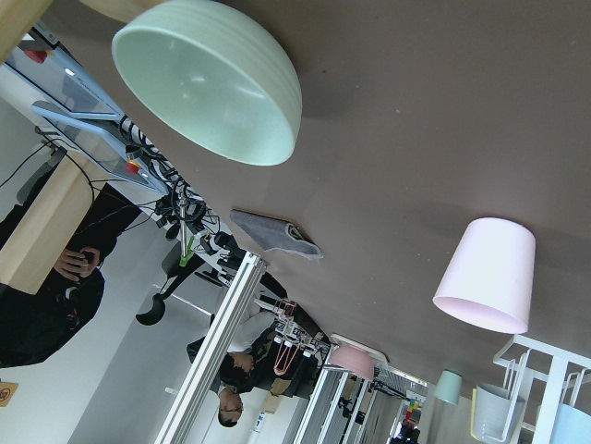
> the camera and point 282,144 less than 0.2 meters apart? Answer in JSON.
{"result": false}
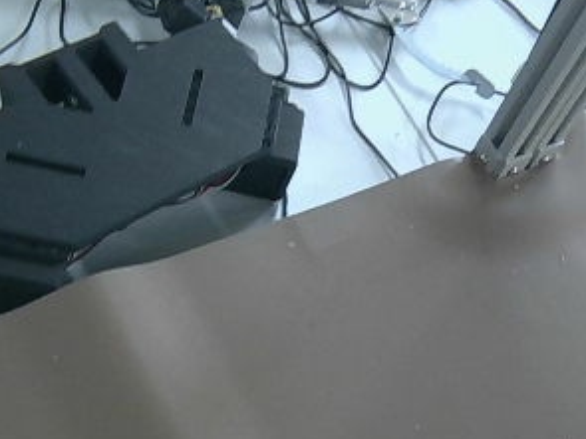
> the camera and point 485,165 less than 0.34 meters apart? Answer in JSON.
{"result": false}
